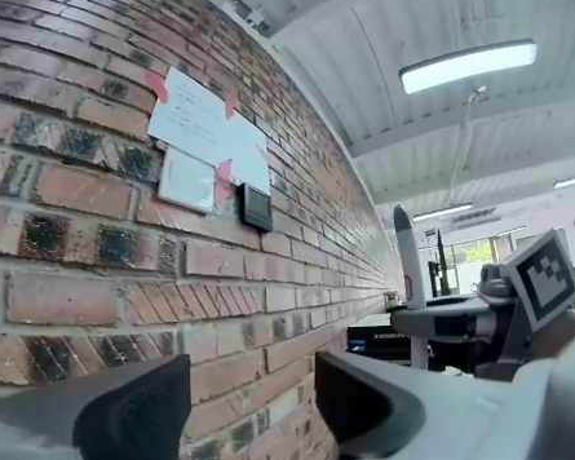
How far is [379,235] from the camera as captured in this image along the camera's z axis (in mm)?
2595

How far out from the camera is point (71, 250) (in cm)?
12.3

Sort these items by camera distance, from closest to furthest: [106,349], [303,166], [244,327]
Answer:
[106,349] < [244,327] < [303,166]

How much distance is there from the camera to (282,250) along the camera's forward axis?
454mm

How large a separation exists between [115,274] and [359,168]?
3.009m

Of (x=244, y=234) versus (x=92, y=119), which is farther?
(x=244, y=234)

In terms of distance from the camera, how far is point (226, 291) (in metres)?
0.285

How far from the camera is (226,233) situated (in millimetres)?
319

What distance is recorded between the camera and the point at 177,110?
0.292 meters

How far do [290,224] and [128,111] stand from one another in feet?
1.373

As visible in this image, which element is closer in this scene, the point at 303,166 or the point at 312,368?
the point at 312,368

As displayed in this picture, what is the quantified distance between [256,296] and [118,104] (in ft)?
1.276

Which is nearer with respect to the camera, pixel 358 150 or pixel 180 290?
pixel 180 290

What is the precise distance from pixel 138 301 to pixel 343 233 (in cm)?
90.7

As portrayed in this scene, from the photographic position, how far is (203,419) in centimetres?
17.8

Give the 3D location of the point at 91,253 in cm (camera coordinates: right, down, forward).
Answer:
(-20.0, 1.8, 14.0)

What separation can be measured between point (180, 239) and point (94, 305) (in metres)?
0.135

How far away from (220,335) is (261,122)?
22.29 inches

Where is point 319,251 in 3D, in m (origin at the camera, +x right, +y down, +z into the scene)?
(0.108, 0.070, 0.654)

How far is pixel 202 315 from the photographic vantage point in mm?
234

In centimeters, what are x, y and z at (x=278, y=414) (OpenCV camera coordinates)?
(-0.3, 37.5, 30.0)

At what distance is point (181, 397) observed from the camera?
0.057m

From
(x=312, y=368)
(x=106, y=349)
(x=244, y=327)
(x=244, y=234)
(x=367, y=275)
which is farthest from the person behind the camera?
(x=367, y=275)
